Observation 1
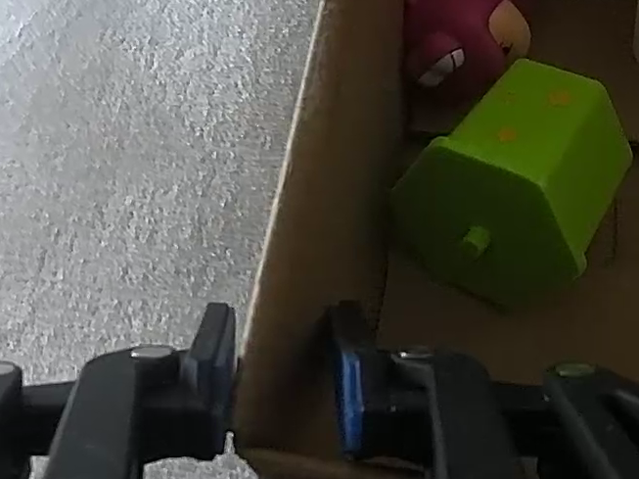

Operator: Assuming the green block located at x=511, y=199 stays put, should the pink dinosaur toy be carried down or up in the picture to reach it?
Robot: Down
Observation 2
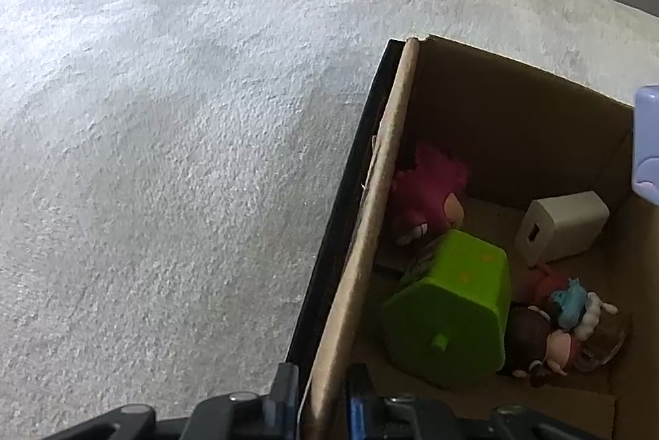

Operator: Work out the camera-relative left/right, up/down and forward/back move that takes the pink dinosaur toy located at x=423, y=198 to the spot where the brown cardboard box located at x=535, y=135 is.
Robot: 6.1 centimetres to the right; 3.5 centimetres up; 0.8 centimetres forward
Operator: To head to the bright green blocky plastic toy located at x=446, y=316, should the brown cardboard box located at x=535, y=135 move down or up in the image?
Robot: Down
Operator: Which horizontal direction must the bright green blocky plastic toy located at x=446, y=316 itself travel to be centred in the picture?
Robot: Left
